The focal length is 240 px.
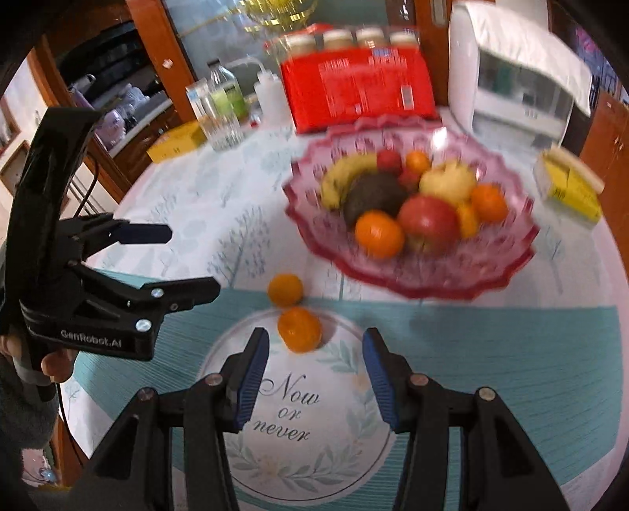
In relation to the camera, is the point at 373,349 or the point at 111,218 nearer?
the point at 373,349

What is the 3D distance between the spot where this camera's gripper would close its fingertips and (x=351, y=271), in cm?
6.0

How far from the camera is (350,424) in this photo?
17.7cm

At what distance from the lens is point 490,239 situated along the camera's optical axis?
0.201m

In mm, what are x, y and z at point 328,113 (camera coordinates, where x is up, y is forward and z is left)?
(281, 362, -24)

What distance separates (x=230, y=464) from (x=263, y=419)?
0.217 ft

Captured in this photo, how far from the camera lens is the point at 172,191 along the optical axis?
41.3 cm

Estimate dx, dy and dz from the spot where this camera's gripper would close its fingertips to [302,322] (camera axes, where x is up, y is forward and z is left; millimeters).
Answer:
(-7, 67, 11)

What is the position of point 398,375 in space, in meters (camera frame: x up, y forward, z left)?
(-0.040, 0.081, -0.031)

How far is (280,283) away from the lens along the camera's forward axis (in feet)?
0.746

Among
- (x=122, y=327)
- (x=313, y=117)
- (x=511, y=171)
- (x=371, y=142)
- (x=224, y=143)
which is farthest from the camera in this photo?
(x=224, y=143)

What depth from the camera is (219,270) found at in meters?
0.284

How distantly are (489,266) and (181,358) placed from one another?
33.1 cm

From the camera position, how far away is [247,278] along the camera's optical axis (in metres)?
0.271

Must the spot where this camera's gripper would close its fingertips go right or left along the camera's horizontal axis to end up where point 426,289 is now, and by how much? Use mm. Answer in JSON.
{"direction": "right", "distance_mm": 77}

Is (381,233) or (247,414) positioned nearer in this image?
(247,414)

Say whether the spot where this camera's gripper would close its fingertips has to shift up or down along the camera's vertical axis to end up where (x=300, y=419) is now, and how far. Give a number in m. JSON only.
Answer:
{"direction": "down", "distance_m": 0.097}

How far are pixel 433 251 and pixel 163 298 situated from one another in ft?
0.719

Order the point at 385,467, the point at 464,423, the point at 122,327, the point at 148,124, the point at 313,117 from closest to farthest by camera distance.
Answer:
the point at 464,423, the point at 122,327, the point at 385,467, the point at 313,117, the point at 148,124

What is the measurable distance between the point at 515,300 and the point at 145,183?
0.764m

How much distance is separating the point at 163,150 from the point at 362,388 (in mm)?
693

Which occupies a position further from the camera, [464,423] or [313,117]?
[313,117]

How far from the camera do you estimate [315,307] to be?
0.783ft

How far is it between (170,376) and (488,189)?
405mm

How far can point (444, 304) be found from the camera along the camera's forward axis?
21.4 centimetres

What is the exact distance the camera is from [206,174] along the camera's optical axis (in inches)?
16.30

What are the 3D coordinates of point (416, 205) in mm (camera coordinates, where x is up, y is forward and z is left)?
(60, 202, -94)
